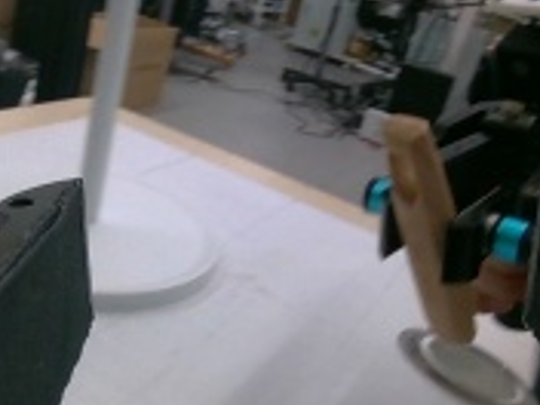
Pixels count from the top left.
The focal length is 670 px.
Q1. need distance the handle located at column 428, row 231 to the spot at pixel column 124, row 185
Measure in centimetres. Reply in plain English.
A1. roughly 39.0 cm

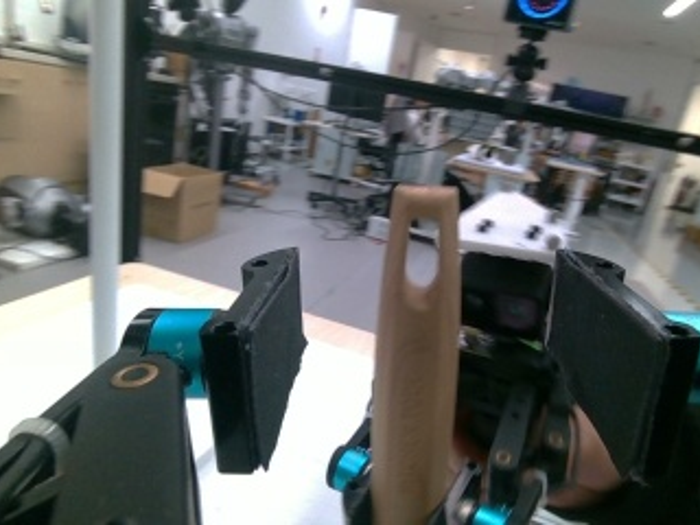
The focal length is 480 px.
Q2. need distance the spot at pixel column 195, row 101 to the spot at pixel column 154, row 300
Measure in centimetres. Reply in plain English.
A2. roughly 323.4 cm

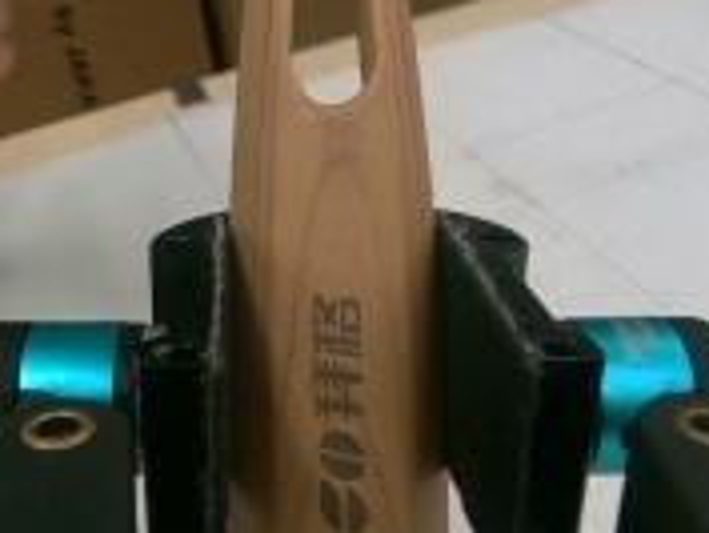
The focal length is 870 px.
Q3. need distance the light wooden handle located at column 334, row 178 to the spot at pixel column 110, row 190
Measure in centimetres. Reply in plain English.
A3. roughly 40.5 cm

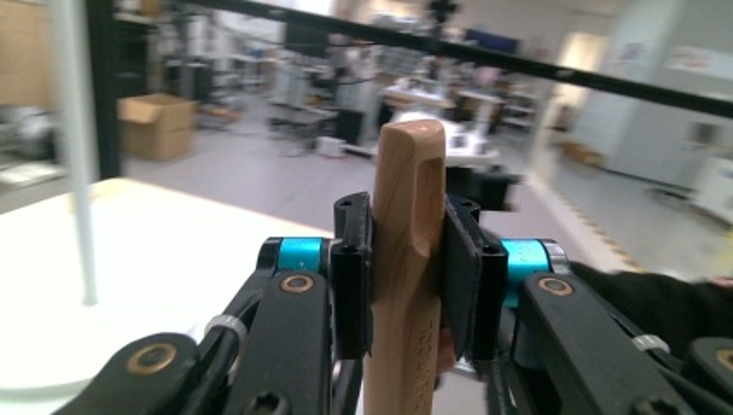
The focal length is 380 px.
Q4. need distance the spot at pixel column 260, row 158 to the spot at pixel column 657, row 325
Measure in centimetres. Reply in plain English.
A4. roughly 293.0 cm

